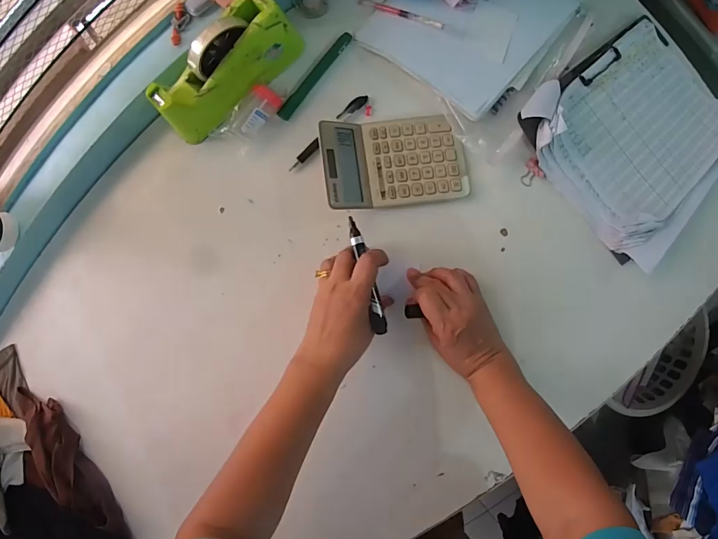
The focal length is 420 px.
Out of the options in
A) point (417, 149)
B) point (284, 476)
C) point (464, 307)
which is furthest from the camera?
point (417, 149)

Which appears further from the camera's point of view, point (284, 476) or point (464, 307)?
point (464, 307)

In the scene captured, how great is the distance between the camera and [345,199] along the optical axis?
480 mm

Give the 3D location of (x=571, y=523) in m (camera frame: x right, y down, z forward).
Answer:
(0.188, 0.215, 0.283)

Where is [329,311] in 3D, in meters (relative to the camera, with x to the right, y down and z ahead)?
(-0.030, 0.043, 0.429)

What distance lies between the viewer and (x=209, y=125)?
50.2 cm

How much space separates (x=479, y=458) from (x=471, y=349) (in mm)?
166

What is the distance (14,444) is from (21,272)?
310mm

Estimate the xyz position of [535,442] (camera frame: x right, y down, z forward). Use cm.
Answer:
(16.9, 16.0, 35.1)

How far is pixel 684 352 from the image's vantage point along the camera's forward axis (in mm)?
830

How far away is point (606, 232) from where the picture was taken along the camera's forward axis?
1.536ft

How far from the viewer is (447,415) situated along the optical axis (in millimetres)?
495

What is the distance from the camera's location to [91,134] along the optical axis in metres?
0.477

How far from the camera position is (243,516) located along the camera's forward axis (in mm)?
349

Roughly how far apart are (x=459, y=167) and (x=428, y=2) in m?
0.243

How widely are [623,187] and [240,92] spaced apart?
1.662 feet

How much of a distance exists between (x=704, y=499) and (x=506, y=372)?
81.1 centimetres

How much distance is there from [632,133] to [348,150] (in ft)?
1.285

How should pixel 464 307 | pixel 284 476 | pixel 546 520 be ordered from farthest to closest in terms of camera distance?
pixel 464 307 > pixel 284 476 > pixel 546 520

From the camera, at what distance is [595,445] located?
3.717ft

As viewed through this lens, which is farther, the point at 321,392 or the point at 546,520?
the point at 321,392

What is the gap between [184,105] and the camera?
45.6 centimetres
